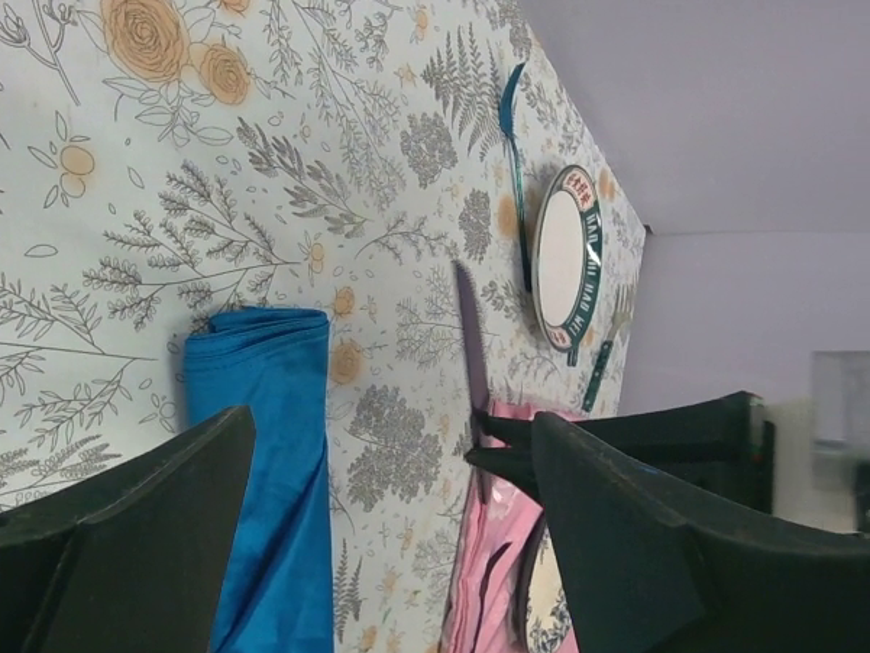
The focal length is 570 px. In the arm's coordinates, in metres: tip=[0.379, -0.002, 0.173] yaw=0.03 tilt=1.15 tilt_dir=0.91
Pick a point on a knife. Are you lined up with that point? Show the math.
Knife: pixel (475, 365)
Spot straight below the gripper: (94, 374)
Error right in the image ≈ 0.333 m
Error up in the image ≈ -0.027 m
Image right, in the arm's axes = (cos(yaw), sin(yaw)) = (cos(0.03), sin(0.03)) = (1.000, 0.030)
Image up, in the arm's axes = (-sin(yaw), cos(yaw)) = (-0.030, 1.000)
Move = error right · image right + error up · image up = 0.333 · (1.000, 0.030) + (-0.027) · (-0.030, 1.000) = (0.334, -0.017) m
Target = tip + move = (0.379, -0.002) + (0.334, -0.017) = (0.713, -0.019) m
Length of the move = √(0.334² + (-0.017)²) = 0.334 m
Lined up (within 0.02 m)? 0.334 ≥ 0.02, so no
